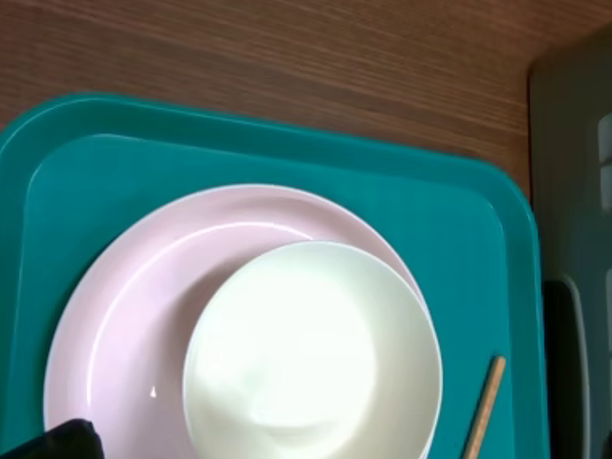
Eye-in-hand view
Which one, the teal plastic tray at [99, 157] or the white bowl at [313, 366], is farther from the gripper's fingertips?
A) the teal plastic tray B) the white bowl
A)
Horizontal position check: is the white bowl at [313, 366] right or left of the plate at [152, 279] in the image?
A) left B) right
B)
which way does the white bowl at [313, 366] move in the image to get to the plate at [152, 279], up or down?
A) up B) down
A)
